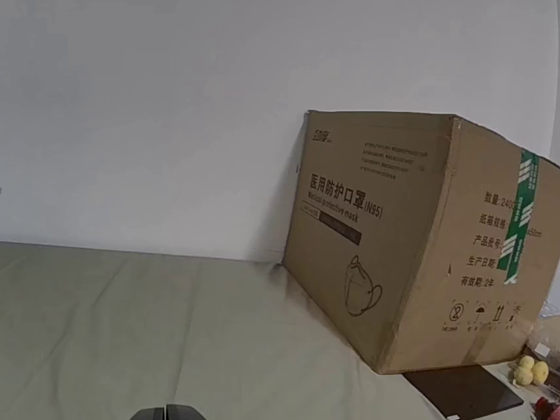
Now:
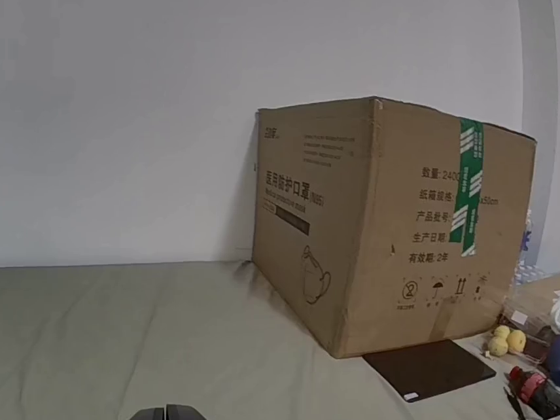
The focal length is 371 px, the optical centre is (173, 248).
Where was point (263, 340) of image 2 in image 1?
[307, 349]
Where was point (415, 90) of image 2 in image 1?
[457, 113]
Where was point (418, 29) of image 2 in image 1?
[466, 54]
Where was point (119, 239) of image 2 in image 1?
[150, 227]
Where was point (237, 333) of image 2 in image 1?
[280, 339]
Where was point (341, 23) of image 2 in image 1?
[396, 36]
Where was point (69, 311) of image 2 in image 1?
[100, 298]
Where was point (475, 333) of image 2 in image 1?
[501, 361]
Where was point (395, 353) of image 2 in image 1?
[432, 373]
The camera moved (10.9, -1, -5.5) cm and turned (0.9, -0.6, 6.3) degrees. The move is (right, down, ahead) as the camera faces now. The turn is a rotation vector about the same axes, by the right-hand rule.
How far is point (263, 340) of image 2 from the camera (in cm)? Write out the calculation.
In image 1: (307, 349)
Lens distortion: too large to triangulate
Depth ≈ 74.5 cm
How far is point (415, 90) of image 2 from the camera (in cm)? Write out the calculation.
In image 1: (457, 113)
Lens distortion: too large to triangulate
Depth ≈ 112.7 cm
